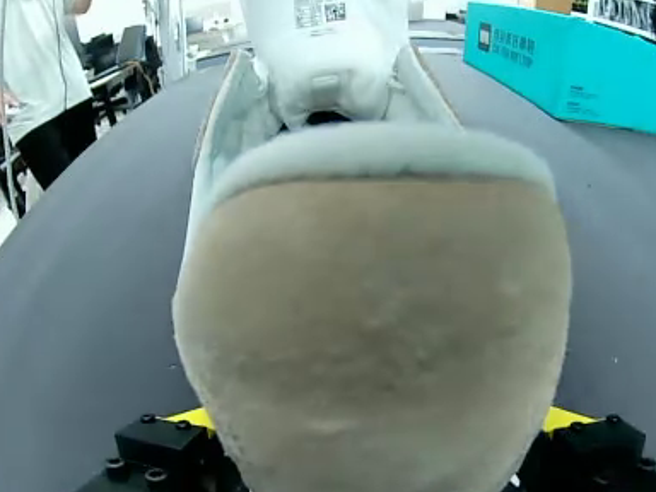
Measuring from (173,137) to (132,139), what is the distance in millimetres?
94

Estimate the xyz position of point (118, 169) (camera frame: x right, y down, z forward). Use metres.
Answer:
(-0.241, -0.088, 0.354)

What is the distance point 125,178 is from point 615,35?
1.915 ft

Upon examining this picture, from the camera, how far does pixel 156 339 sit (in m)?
0.164

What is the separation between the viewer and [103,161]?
0.391 m

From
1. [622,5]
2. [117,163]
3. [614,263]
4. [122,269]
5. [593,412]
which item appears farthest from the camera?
[622,5]

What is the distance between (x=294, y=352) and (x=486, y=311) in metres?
0.021

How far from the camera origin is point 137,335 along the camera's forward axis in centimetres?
16.7

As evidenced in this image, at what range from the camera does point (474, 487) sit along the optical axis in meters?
0.050

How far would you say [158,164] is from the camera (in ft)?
1.111

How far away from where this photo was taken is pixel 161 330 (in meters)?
0.169

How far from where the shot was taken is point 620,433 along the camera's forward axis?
52 millimetres

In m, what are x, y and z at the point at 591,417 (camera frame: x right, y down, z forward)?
(0.106, 0.070, 0.105)

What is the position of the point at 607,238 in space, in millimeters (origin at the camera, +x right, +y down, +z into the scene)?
(185, -9, 188)

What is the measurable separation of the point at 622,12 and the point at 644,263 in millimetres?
3858

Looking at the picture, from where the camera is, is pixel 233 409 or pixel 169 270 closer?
pixel 233 409

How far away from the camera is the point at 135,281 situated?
0.659 ft

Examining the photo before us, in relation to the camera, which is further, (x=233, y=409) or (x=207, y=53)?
(x=207, y=53)

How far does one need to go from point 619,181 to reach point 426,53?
0.602 metres

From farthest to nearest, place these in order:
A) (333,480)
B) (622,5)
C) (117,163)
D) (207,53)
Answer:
(622,5), (207,53), (117,163), (333,480)

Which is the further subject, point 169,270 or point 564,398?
point 169,270

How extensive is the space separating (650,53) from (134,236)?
612 mm

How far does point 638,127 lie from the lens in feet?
1.151
